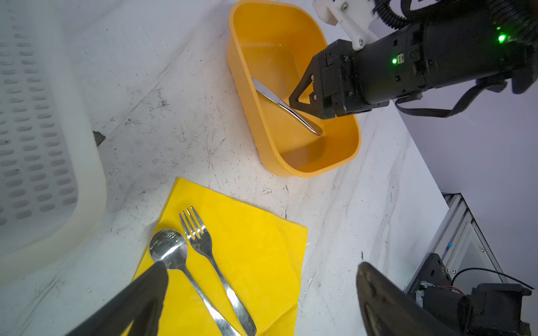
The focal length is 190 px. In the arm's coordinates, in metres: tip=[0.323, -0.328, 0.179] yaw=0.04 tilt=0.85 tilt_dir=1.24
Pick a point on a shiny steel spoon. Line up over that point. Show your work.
Shiny steel spoon: pixel (168, 250)
Going straight down, the gripper lands at: (213, 249)
Error right in the picture ≈ -0.048 m
Error up in the picture ≈ 0.002 m
Picture right, in the arm's axes = (cos(yaw), sin(yaw)) = (cos(0.04), sin(0.04)) = (0.999, 0.040)
Picture up, in the arm's axes = (-sin(yaw), cos(yaw)) = (-0.040, 0.999)
Move = error right × picture right + error up × picture up = -0.048 × (0.999, 0.040) + 0.002 × (-0.040, 0.999) = (-0.048, 0.000) m
Goal = tip + move = (0.323, -0.328) + (-0.048, 0.000) = (0.275, -0.328) m
Length of the move = √((-0.048)² + 0.000²) = 0.048 m
Lined up before moving (within 0.02 m)? 0.048 ≥ 0.02, so no
